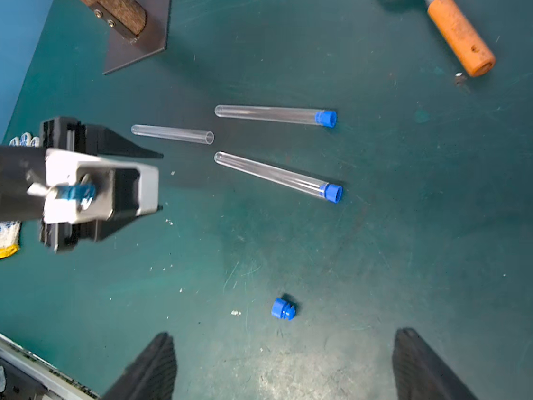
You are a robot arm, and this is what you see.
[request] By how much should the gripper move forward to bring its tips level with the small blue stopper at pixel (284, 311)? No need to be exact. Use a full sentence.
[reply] In the gripper's forward direction, the gap from the tips to the small blue stopper at pixel (284, 311) measures 6 inches.
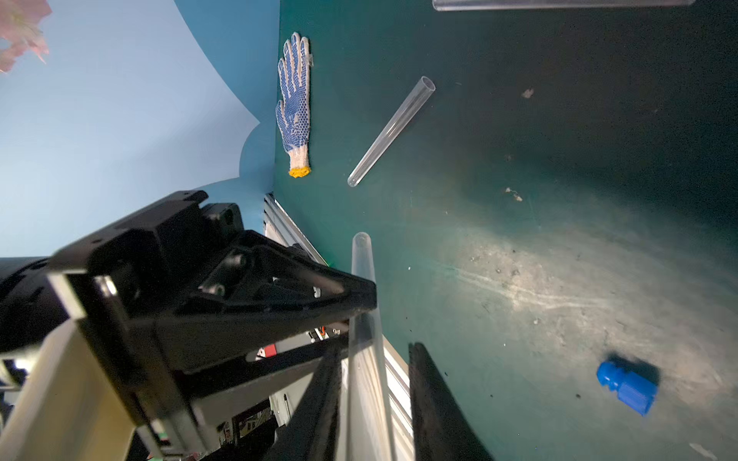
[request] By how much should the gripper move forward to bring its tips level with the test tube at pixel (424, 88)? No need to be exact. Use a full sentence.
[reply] In the gripper's forward direction, the gap from the tips to the test tube at pixel (424, 88) measures 7 inches.
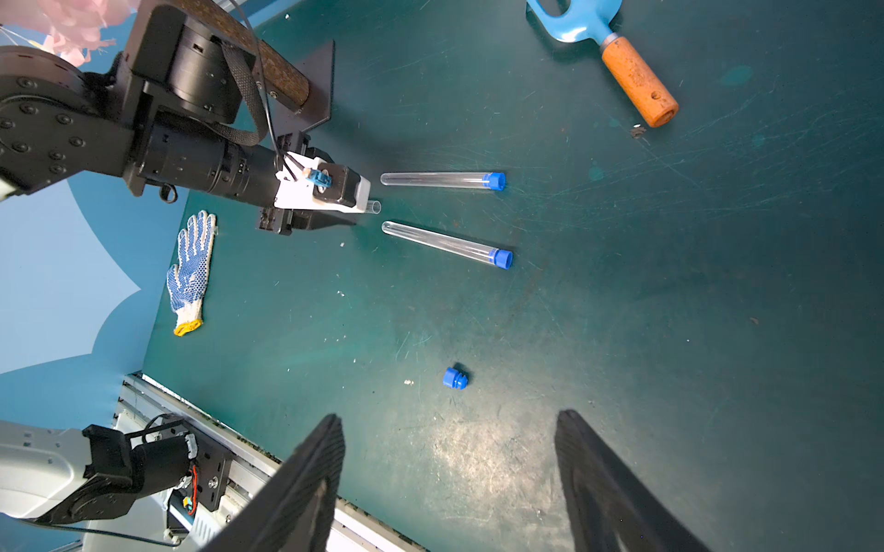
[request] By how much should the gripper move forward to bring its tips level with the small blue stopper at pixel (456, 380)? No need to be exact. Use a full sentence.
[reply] In the gripper's forward direction, the gap from the tips to the small blue stopper at pixel (456, 380) measures 6 inches.
